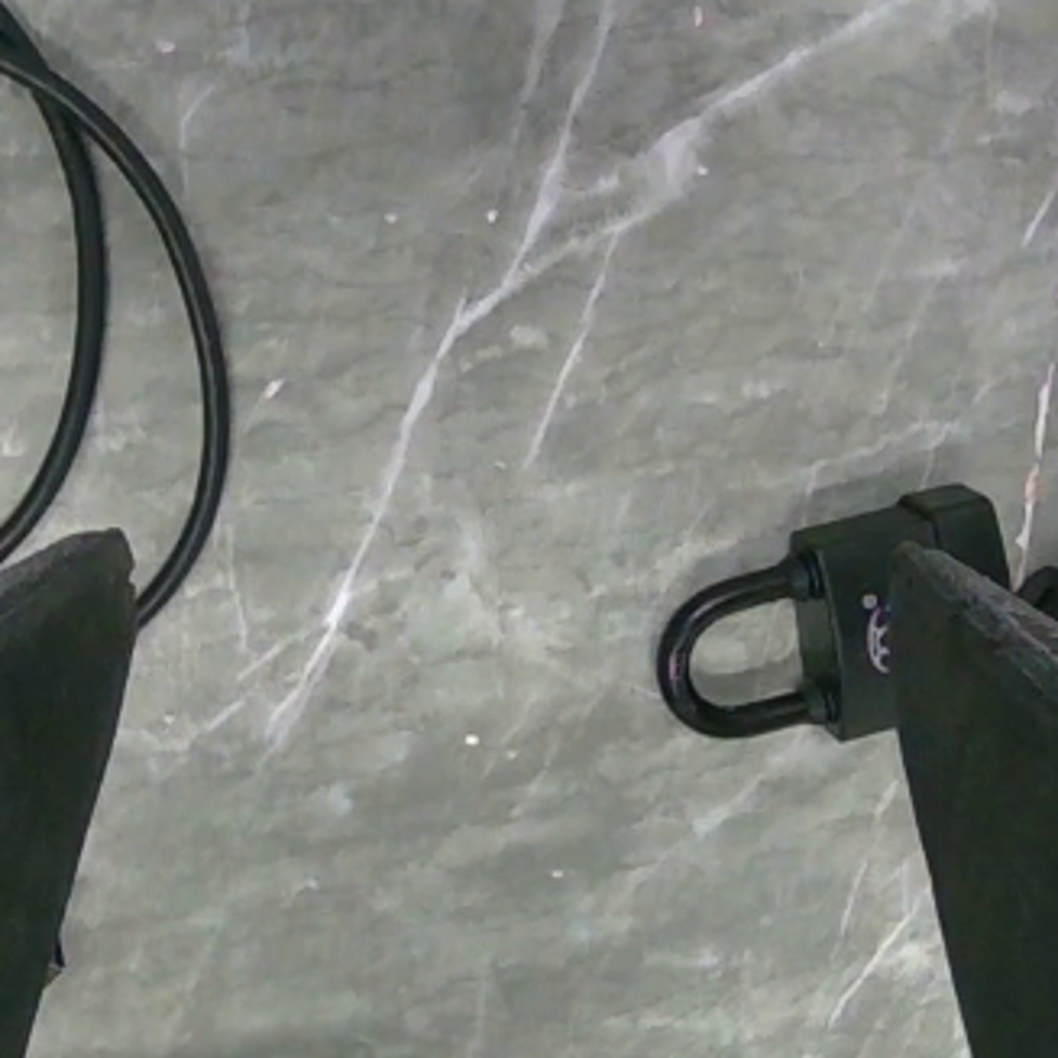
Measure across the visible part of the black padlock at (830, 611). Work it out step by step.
True span ≈ 5.3 cm
Opposite edges: (804, 528), (869, 732)
Span in pixels = √((869 − 804)² + (732 − 528)²) = 214 px
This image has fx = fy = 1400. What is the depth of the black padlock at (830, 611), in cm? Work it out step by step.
Depth = focal length × true span ÷ span in pixels = 1400 × 5.3 ÷ 214 = 34.7 cm
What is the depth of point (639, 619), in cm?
34.7
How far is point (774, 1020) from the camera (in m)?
0.381
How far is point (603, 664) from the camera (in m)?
0.347
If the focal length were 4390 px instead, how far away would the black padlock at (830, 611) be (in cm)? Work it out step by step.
Depth = focal length × true span ÷ span in pixels = 4390 × 5.3 ÷ 214 = 108.7 cm
